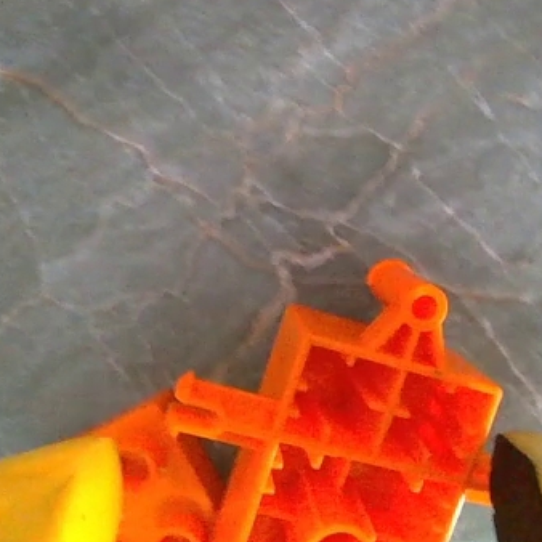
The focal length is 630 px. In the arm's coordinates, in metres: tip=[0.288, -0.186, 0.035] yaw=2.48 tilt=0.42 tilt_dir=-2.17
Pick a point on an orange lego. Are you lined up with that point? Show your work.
Orange lego: at (347, 465)
Where the gripper would land: (298, 467)
Offset right in the image ≈ 0.007 m
Offset up in the image ≈ -0.002 m
Image right, in the arm's axes = (cos(yaw), sin(yaw)) = (cos(2.48), sin(2.48)) = (-0.789, 0.614)
Image up, in the arm's axes = (-sin(yaw), cos(yaw)) = (-0.614, -0.789)
Move = offset right · image right + offset up · image up = 0.007 · (-0.789, 0.614) + (-0.002) · (-0.614, -0.789) = (-0.004, 0.006) m
Goal = tip + move = (0.288, -0.186) + (-0.004, 0.006) = (0.284, -0.180) m
Length of the move = √((-0.004)² + 0.006²) = 0.007 m
Lined up (within 0.02 m)? 0.007 < 0.02, so yes
